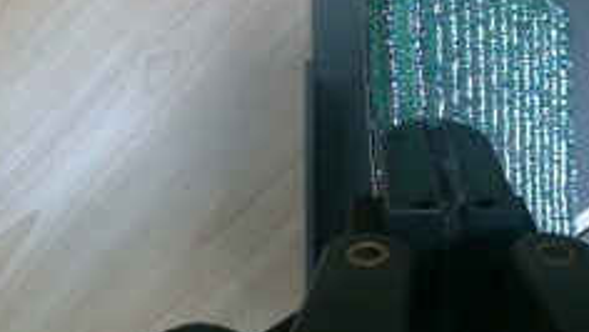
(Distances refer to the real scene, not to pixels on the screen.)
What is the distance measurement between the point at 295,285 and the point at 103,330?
0.249 feet

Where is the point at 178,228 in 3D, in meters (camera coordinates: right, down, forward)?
(-0.044, 0.024, 0.222)

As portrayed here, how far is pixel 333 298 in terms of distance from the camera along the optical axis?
66 millimetres

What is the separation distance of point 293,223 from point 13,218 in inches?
4.20

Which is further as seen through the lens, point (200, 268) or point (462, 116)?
point (200, 268)

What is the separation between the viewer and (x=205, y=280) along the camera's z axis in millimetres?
222

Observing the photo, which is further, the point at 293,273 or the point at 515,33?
the point at 293,273

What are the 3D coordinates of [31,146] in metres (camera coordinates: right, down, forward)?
(-0.100, -0.008, 0.226)

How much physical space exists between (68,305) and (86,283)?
1.1 centimetres

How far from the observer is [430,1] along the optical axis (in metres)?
0.127

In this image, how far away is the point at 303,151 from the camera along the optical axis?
218 mm

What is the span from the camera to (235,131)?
0.721 feet

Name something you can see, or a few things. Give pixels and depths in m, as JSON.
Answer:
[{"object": "sponge", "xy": [500, 86], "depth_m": 0.138}]

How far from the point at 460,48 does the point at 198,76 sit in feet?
0.391

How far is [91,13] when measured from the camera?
223 millimetres

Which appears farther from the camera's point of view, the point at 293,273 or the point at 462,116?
the point at 293,273

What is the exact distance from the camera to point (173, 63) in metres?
0.221

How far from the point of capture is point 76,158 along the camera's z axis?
0.737ft
